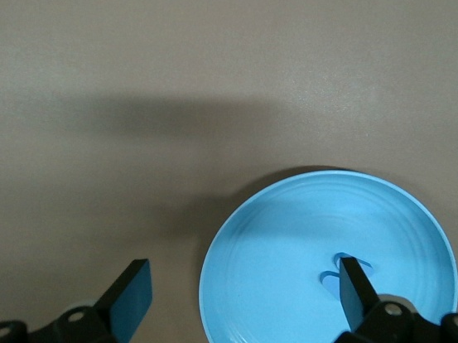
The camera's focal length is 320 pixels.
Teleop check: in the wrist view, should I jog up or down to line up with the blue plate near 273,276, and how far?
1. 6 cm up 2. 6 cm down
2. 6 cm down
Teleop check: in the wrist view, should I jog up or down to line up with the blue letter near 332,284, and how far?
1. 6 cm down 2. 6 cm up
1. 6 cm down
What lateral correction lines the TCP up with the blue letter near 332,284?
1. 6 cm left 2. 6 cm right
2. 6 cm right
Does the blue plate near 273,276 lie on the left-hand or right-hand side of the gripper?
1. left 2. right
2. right
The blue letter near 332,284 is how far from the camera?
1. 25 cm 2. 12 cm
1. 25 cm
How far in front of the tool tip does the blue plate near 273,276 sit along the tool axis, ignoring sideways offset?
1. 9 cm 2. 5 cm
1. 9 cm
